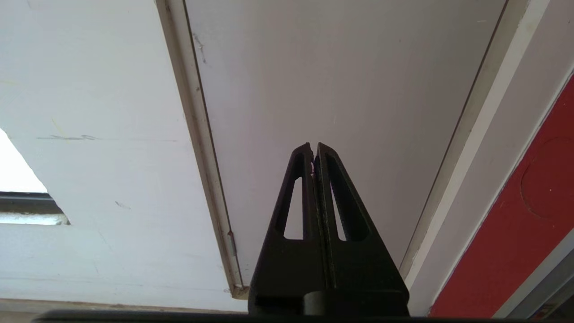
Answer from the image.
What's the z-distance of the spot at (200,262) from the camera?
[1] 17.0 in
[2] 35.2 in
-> 2
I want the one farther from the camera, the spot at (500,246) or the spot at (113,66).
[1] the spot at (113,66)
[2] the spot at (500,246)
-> 2
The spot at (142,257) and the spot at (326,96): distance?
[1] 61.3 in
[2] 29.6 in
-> 2
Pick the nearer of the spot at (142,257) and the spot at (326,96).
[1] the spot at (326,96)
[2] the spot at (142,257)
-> 1
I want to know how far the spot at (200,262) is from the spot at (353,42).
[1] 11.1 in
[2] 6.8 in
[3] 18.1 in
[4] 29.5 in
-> 4
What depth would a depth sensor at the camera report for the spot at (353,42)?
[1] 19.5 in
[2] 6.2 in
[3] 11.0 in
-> 1
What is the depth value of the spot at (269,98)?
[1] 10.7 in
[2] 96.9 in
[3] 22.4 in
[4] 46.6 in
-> 3
